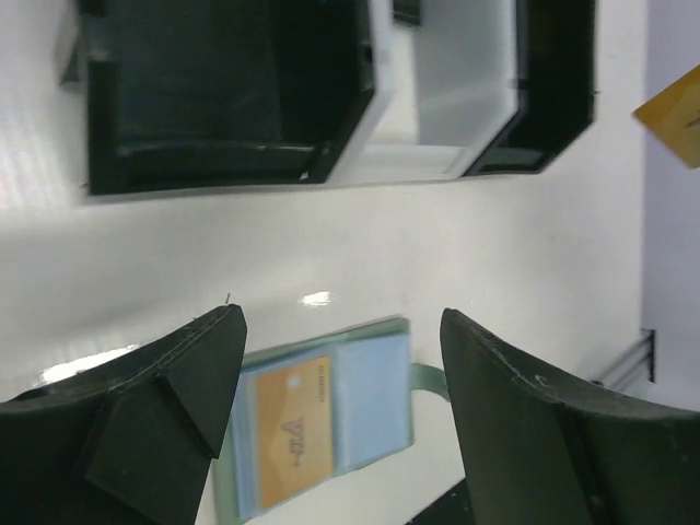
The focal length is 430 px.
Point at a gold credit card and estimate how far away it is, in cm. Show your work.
Location: (295, 418)
Endpoints: (292, 366), (297, 493)
Apparent span = √((297 − 292)² + (493 − 366)²) = 127 px
True span ≈ 8.4 cm
Depth = focal length × true span ÷ apparent span = 430 × 8.4 ÷ 127 = 28.4 cm
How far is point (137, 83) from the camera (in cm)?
20.3
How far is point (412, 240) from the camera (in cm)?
33.6
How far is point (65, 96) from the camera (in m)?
0.190
